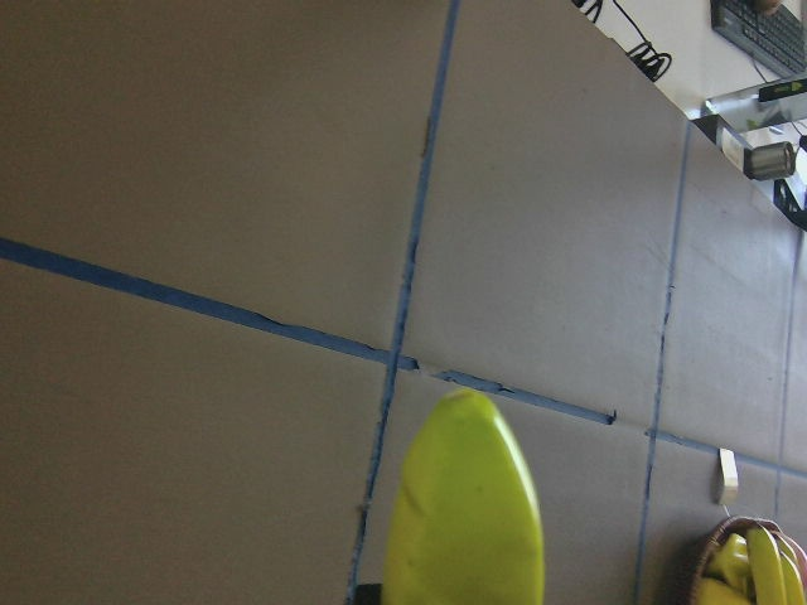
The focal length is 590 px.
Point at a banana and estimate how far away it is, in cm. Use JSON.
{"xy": [467, 536], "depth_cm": 12.1}
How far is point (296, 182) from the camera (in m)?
0.407
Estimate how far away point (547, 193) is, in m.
0.597
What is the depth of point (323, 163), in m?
0.422
